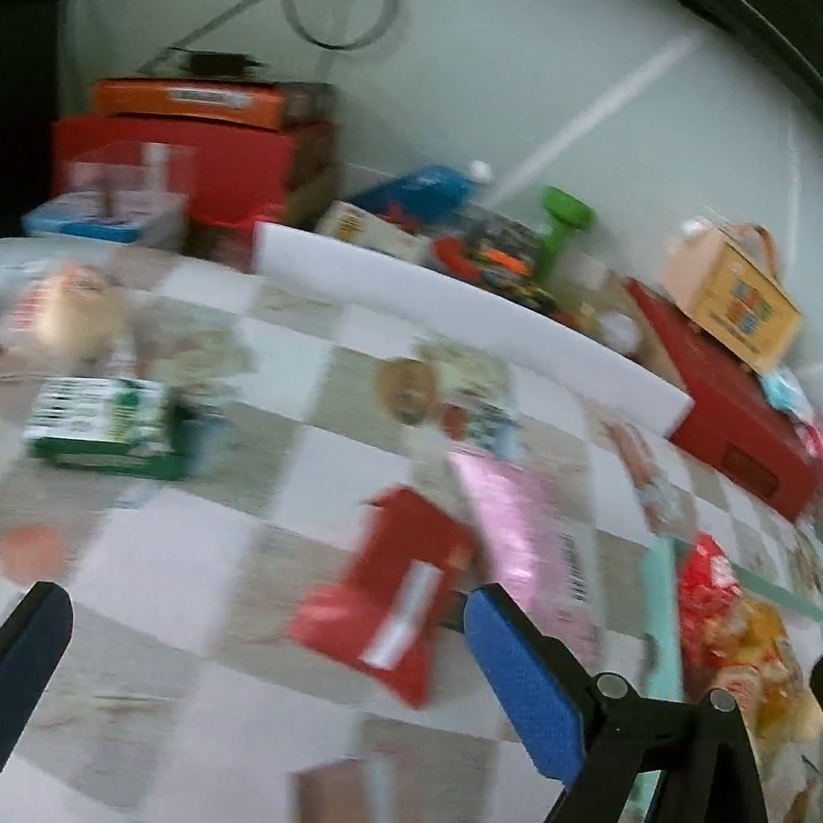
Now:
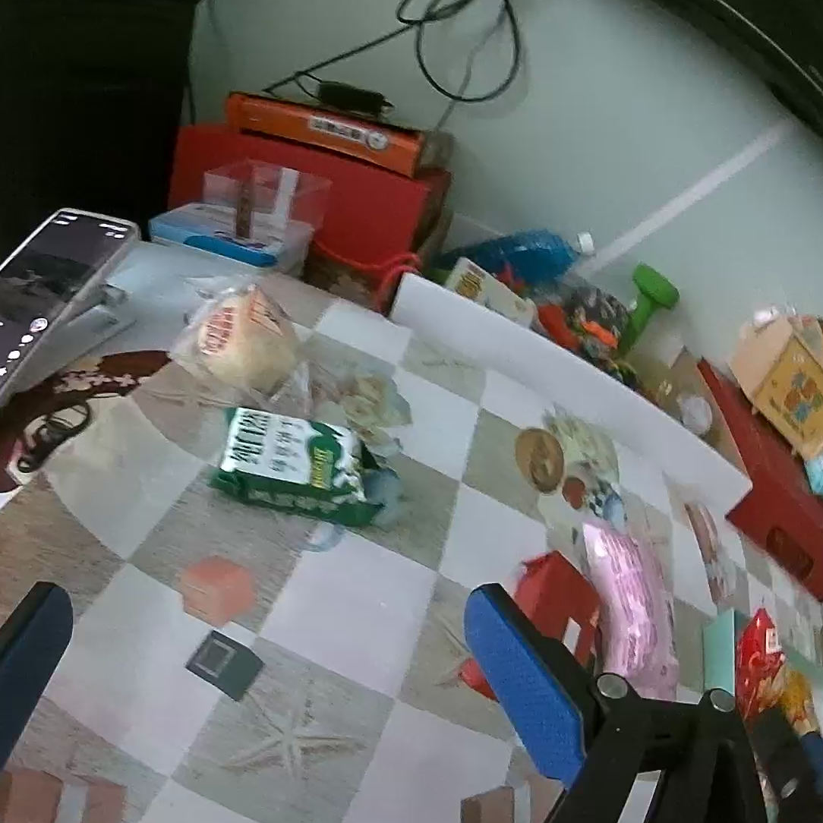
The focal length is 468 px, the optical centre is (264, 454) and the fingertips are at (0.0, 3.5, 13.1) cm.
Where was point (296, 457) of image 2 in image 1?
[98, 416]
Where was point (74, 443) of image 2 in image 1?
out of view
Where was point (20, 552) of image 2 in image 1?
out of view
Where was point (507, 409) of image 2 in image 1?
[370, 343]
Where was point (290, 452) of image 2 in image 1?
[92, 411]
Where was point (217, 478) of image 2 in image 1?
[33, 447]
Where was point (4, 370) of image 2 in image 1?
out of view
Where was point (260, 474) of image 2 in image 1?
[62, 437]
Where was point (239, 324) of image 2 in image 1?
[52, 298]
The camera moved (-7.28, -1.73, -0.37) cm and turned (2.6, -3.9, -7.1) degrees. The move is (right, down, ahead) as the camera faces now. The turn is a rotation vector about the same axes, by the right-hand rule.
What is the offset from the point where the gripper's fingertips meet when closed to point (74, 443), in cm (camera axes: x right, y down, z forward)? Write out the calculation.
In image 1: out of view, so can't triangulate
Estimated depth ≈ 19.2 cm
Right of the camera ≈ -8.3 cm
Down from the camera ≈ -0.5 cm
From the fingertips = (right, down, depth) - fingertips = (-8.3, -0.5, 19.2) - (0.0, 3.5, 13.1) = (-8.3, -4.0, 6.1) cm
Between the fingers? no
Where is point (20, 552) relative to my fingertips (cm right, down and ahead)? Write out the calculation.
In image 1: out of view, so can't triangulate
Estimated depth ≈ 16.0 cm
Right of the camera ≈ -9.4 cm
Down from the camera ≈ 3.8 cm
From the fingertips = (right, down, depth) - fingertips = (-9.4, 3.8, 16.0) - (0.0, 3.5, 13.1) = (-9.4, 0.3, 2.9) cm
Between the fingers? no
